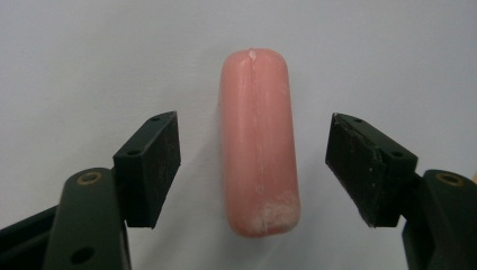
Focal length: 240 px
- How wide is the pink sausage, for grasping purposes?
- approximately 2.9 cm
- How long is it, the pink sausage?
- approximately 7.6 cm
